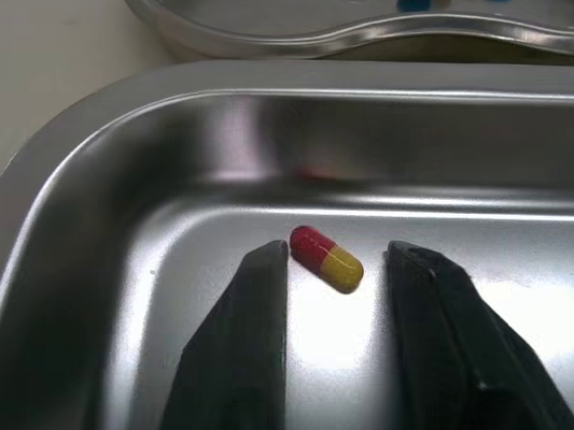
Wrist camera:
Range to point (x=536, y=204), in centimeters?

The depth is 10.7 centimeters.

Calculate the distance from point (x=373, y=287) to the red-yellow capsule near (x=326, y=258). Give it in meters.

Estimated: 0.013 meters.

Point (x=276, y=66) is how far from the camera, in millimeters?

100 millimeters.

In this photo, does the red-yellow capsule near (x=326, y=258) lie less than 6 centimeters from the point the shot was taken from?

No.

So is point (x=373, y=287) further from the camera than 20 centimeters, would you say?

No.

